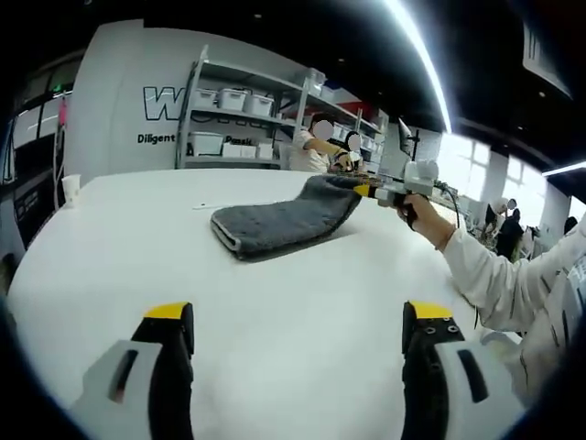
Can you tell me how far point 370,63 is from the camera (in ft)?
8.399

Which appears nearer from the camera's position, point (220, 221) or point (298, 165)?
point (220, 221)

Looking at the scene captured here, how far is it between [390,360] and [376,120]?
5.420 metres

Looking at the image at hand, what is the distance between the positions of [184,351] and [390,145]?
6563mm

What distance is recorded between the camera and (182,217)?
1.189 feet

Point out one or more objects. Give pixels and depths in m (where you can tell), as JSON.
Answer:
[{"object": "white paper cup", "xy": [72, 189]}, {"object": "wide white bench", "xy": [275, 302], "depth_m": 0.207}]

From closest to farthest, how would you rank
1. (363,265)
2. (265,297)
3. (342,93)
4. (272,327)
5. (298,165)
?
(272,327) < (265,297) < (363,265) < (298,165) < (342,93)

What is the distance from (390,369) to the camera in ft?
0.425

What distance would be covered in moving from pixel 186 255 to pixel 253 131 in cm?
293.8

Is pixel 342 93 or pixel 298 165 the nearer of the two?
pixel 298 165

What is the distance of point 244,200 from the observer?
539mm

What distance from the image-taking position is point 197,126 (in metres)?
2.153

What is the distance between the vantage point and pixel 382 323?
19.3 centimetres

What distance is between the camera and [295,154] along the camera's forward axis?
167.0 cm

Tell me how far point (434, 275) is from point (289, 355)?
0.331 meters

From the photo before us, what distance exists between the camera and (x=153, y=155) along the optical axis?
73.64 inches

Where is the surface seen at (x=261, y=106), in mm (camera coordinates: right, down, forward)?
(-440, -1390, 2058)

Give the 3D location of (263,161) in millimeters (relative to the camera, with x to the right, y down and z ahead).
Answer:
(-449, -770, 2451)
